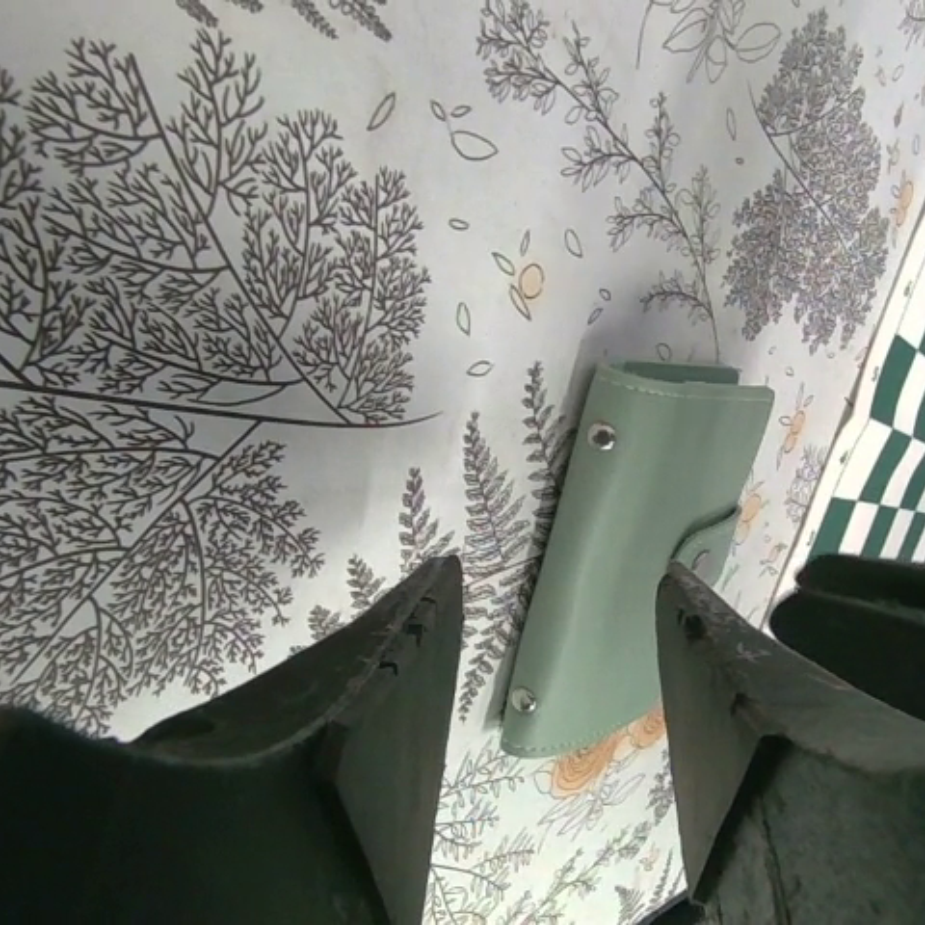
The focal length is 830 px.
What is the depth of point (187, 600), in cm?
13.8
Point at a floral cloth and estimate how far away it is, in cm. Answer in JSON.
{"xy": [207, 261], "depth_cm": 12.0}
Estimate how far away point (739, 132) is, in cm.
21.2
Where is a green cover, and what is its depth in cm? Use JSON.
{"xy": [650, 490], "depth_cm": 20.7}
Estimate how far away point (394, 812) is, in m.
0.088
